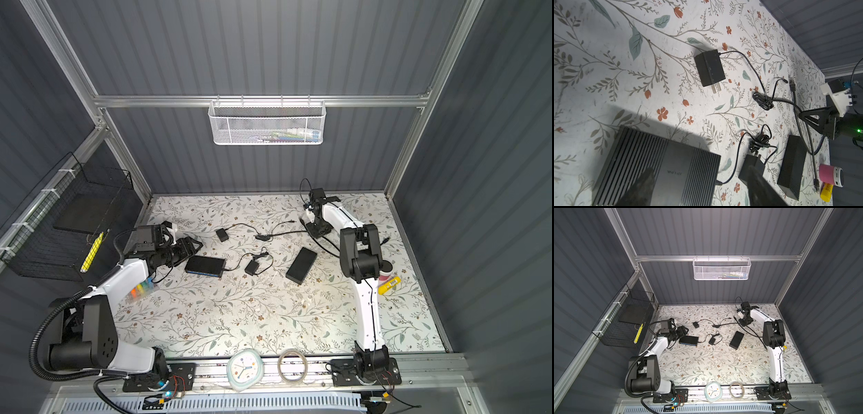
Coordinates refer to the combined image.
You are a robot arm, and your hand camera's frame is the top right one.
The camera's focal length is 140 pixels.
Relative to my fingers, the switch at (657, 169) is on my left.
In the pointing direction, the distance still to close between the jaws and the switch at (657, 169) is 4 cm.
